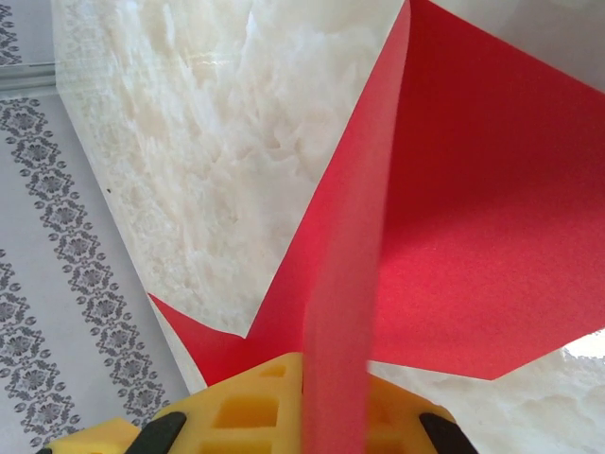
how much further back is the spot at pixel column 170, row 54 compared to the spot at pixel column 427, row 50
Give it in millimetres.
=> 149
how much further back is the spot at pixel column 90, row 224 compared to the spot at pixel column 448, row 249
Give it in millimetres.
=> 522
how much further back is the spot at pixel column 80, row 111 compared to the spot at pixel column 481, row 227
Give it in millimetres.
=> 437
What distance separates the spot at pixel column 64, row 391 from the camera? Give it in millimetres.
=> 597
